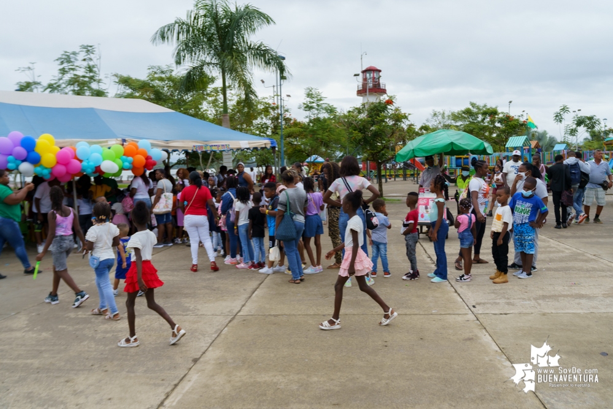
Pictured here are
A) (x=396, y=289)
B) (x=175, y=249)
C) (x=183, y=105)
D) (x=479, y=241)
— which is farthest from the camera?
(x=183, y=105)

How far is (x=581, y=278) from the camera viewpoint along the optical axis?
6.96 metres

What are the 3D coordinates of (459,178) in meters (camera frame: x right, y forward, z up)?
(3.26, 10.43, 0.56)

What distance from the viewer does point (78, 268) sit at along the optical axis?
8.84m

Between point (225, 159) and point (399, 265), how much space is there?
39.9ft

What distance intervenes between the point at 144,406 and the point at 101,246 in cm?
253

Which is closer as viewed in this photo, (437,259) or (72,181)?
(437,259)

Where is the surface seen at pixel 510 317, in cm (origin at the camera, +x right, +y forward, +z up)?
(226, 541, -125)

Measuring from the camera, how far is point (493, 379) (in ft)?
13.0

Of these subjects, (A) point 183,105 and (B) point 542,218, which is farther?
(A) point 183,105

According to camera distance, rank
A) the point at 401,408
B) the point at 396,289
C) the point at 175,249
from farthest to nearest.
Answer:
the point at 175,249 > the point at 396,289 > the point at 401,408

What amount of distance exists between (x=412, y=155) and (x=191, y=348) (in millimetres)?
8933

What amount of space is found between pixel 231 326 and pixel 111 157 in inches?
238

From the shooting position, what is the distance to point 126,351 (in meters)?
4.80

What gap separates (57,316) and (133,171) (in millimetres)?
5147

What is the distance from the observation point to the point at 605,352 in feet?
14.3

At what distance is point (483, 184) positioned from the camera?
796 centimetres

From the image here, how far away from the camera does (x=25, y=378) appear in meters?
4.27

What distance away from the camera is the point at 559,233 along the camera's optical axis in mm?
10992

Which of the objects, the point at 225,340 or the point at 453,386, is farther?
the point at 225,340

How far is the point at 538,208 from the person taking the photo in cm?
682

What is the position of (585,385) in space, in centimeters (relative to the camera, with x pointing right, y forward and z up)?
(217, 381, -141)

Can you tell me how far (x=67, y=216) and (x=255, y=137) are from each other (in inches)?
330
